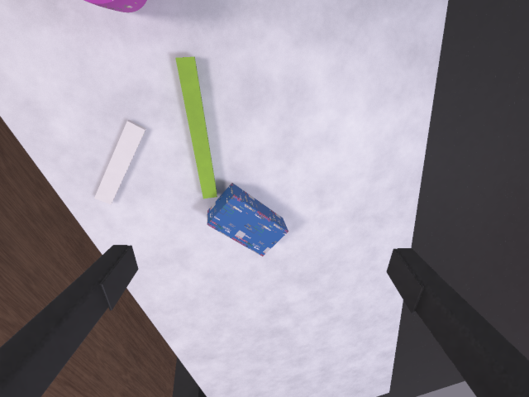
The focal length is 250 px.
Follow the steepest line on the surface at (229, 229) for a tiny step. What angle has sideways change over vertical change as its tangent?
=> Around 90 deg
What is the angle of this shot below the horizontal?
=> Around 59 deg
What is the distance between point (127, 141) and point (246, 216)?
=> Around 7.8 inches
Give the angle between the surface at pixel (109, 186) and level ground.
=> Around 0 deg
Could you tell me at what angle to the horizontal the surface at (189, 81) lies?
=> Around 0 deg
